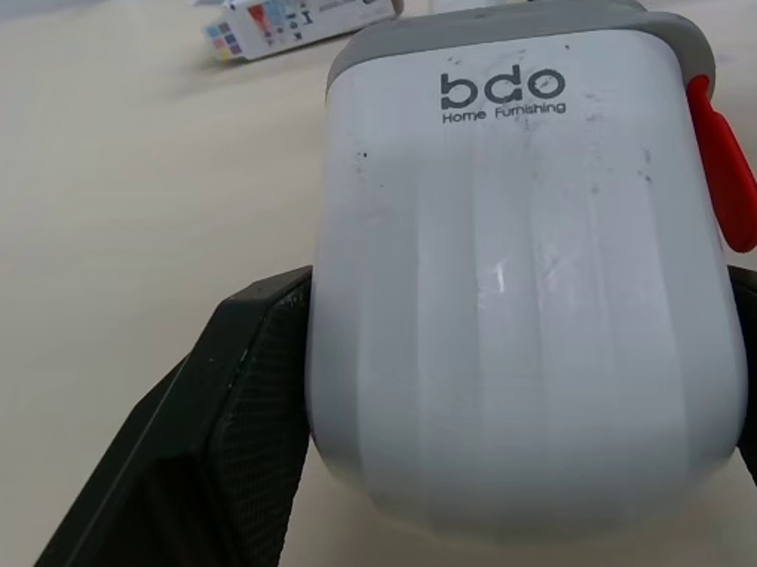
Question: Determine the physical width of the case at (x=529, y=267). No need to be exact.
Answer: 0.06 m

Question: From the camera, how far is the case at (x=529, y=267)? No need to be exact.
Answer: 0.08 m

